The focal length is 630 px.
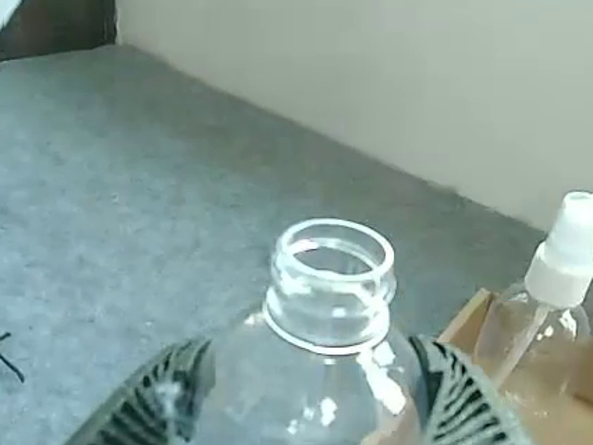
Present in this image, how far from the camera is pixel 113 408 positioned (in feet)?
0.321

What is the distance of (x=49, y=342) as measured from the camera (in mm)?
330

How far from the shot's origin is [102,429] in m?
0.093

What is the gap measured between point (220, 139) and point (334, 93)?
10.9 centimetres

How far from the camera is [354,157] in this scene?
0.549m

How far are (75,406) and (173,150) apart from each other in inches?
10.75

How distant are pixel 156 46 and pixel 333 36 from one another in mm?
243

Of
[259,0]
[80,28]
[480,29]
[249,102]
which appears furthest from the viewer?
[80,28]

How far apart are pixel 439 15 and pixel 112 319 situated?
0.320 m

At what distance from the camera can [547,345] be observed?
242mm

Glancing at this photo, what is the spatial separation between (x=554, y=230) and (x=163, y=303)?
0.224 m

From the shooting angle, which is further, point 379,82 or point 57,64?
point 57,64

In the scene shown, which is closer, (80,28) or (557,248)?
(557,248)

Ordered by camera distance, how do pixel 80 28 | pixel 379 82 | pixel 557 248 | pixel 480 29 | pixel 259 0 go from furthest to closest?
1. pixel 80 28
2. pixel 259 0
3. pixel 379 82
4. pixel 480 29
5. pixel 557 248

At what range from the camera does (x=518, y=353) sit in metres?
0.252

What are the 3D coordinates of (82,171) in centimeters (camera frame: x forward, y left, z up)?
(48.4, 16.0, 3.8)

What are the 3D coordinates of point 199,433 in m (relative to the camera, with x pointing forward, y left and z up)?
(0.107, 0.016, -0.036)

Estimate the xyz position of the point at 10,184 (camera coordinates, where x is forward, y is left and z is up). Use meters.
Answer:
(0.458, 0.202, 0.027)

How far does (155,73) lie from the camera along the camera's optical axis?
670 mm

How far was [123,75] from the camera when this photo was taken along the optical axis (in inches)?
25.76

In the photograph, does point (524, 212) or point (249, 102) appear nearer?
point (524, 212)

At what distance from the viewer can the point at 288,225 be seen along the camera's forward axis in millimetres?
445

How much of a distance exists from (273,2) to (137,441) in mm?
528
